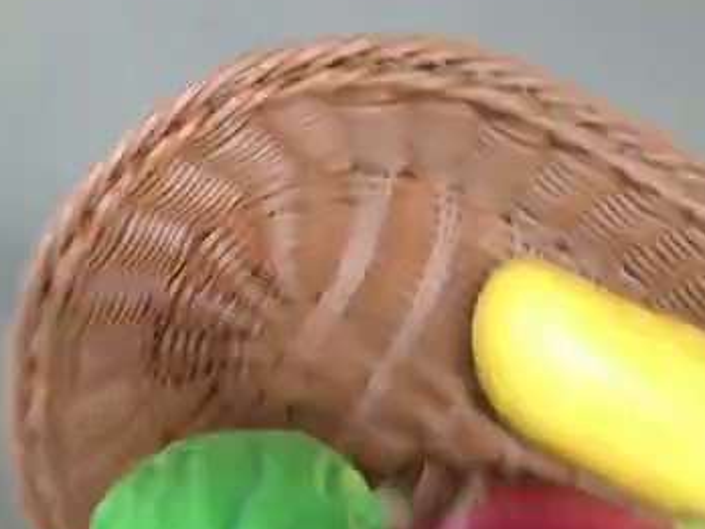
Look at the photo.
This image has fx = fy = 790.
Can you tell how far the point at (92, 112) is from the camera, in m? 0.308
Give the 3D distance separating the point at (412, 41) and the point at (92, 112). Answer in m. 0.134
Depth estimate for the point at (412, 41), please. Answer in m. 0.250
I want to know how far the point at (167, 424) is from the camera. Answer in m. 0.306
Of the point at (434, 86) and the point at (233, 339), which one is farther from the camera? point at (233, 339)
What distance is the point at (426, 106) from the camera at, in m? 0.263
